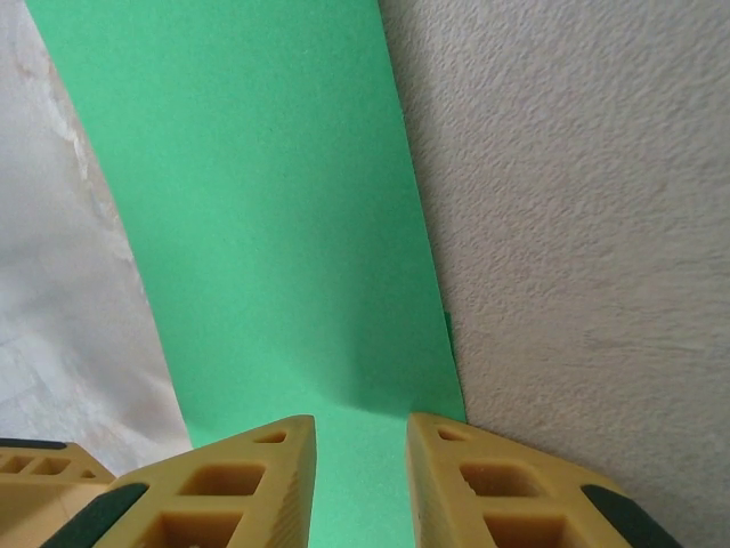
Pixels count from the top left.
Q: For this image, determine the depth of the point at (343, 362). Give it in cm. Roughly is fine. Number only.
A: 10
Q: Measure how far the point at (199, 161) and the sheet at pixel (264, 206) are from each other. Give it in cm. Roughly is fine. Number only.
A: 2
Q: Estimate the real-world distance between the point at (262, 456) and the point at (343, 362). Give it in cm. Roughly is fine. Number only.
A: 3
